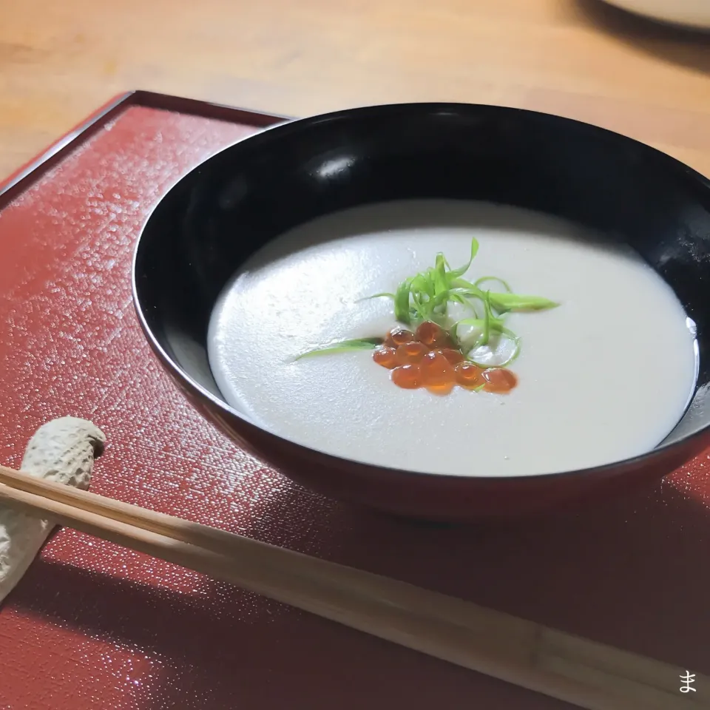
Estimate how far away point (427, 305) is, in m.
0.183
